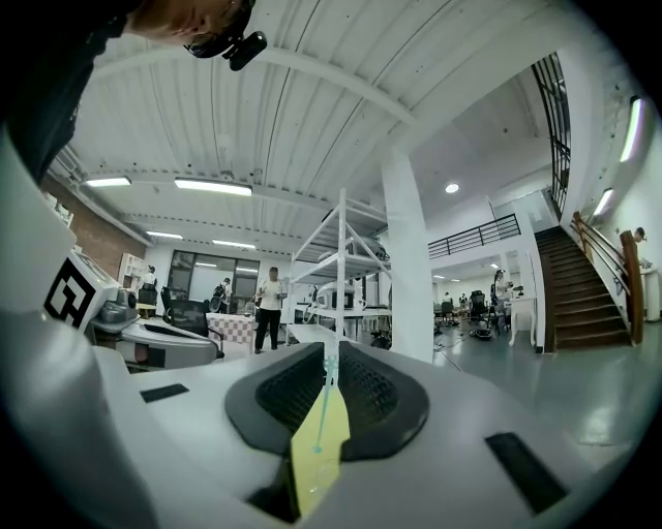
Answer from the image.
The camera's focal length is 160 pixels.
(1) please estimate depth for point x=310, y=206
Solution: roughly 2517 millimetres
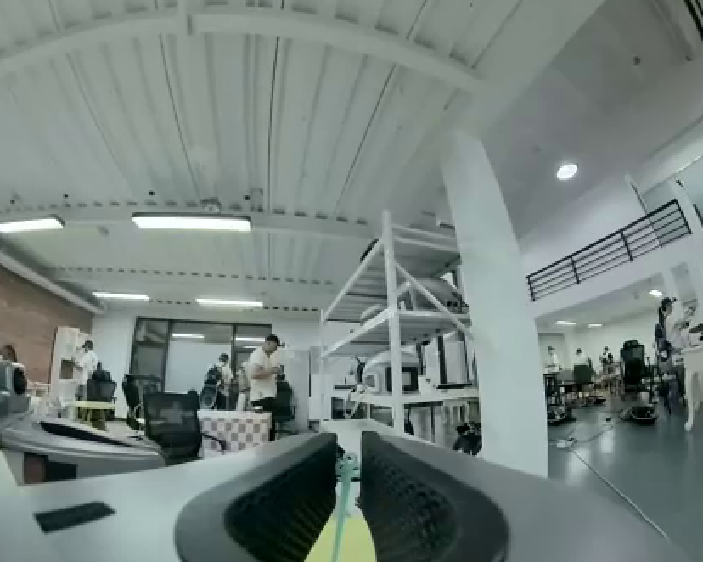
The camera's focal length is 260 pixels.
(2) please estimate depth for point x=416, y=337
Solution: roughly 1830 millimetres
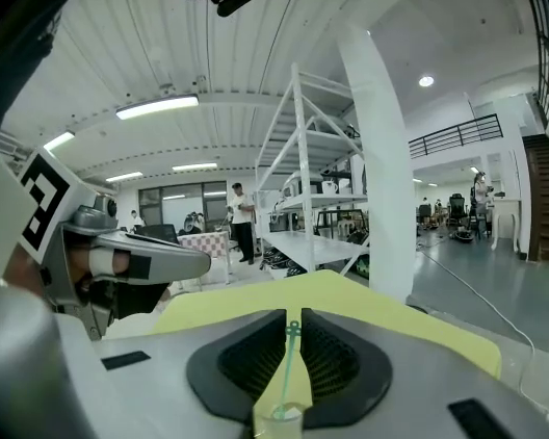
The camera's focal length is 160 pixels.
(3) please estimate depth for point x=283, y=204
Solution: roughly 1250 millimetres
